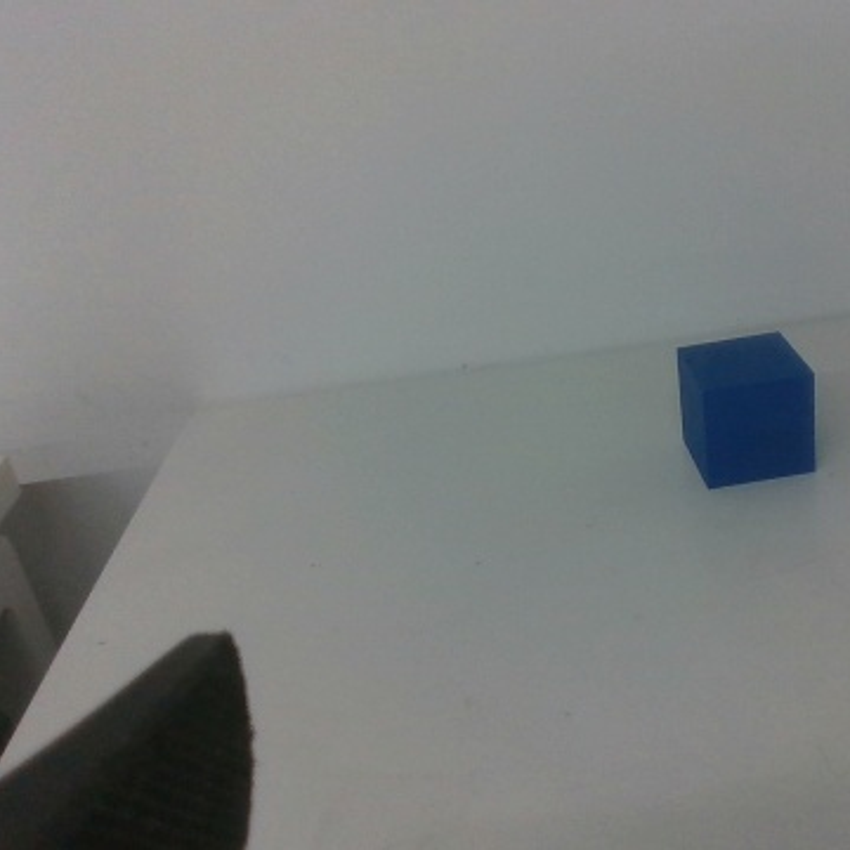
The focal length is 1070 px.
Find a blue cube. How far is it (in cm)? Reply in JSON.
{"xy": [744, 376], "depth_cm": 47.2}
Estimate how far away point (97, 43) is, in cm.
56.6
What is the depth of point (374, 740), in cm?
37.7
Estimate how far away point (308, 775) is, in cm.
36.6
